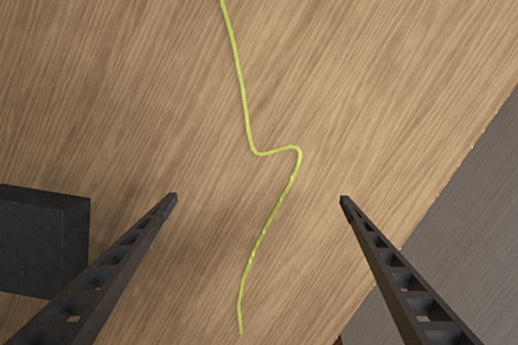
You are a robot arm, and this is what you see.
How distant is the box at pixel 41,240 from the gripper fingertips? 0.183 m
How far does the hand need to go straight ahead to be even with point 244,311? 0.036 m
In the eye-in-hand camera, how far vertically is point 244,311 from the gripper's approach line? Down 0.139 m
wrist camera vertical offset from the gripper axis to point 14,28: Up 0.093 m
